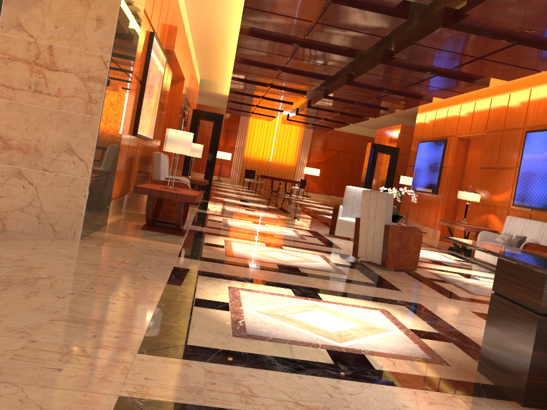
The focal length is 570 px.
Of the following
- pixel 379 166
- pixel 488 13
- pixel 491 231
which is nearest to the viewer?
pixel 488 13

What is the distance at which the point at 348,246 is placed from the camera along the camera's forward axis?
9185 millimetres

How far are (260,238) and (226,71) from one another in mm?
12977

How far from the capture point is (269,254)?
22.4 feet

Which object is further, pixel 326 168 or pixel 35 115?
pixel 326 168

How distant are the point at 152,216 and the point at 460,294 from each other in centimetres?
370

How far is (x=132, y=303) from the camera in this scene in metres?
3.67

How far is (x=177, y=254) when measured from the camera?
5.69 meters

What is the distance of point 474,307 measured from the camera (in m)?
5.61

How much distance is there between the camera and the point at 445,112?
48.9 ft

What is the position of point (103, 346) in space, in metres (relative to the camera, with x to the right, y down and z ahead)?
(-0.82, 0.68, 2.81)

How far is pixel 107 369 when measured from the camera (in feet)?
8.32

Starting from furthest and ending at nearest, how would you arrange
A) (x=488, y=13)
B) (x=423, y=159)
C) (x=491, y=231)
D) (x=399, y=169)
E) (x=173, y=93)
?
(x=399, y=169)
(x=423, y=159)
(x=173, y=93)
(x=491, y=231)
(x=488, y=13)

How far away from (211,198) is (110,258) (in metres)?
9.92

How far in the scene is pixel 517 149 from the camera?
11.0 meters

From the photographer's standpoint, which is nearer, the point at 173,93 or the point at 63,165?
the point at 63,165

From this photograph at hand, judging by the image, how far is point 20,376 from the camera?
2.32 meters

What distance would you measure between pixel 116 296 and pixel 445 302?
10.9 feet

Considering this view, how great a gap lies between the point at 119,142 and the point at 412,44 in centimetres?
475

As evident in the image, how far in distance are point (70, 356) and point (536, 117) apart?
1006 centimetres

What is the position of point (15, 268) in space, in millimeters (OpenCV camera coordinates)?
(-1791, 439, 4049)

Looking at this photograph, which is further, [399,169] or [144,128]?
[399,169]

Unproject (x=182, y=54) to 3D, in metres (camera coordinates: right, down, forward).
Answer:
(-1.85, -3.06, 11.60)
